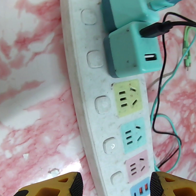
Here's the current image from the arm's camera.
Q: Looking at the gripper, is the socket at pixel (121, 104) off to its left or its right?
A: right
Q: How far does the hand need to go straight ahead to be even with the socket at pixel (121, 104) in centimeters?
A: 7.9 centimetres
